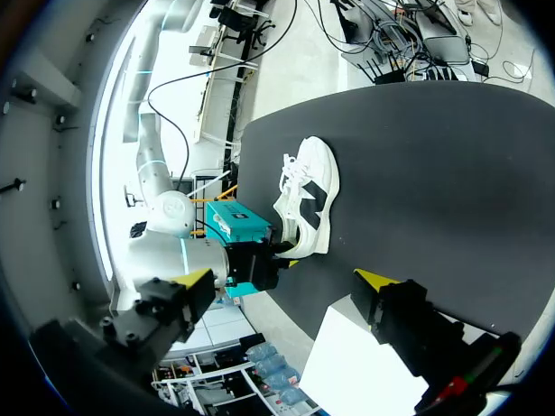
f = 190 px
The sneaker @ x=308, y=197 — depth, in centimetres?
It's about 40.3cm away.
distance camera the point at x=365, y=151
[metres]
Roughly 0.350m from the viewpoint.
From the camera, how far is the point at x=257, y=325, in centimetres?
Depth: 269.6cm.
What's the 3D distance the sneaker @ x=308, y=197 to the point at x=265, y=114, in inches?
Around 88.5in, point to point.
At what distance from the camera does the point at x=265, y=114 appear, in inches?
Looks like 90.0in.
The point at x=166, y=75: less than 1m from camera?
no
